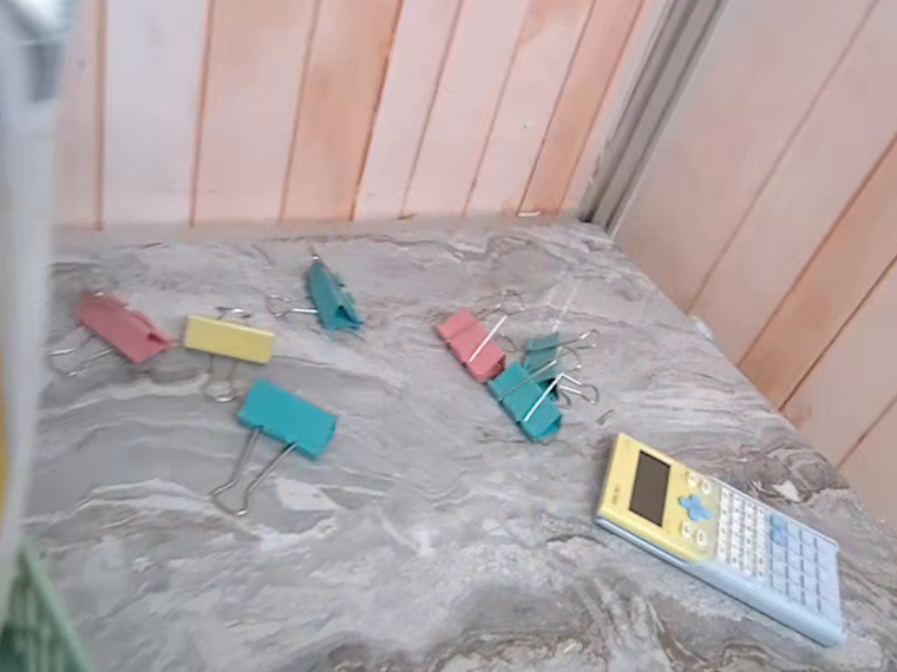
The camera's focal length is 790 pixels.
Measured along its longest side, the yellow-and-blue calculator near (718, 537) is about 15.9 cm.
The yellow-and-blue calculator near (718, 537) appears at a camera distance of 48.4 cm.
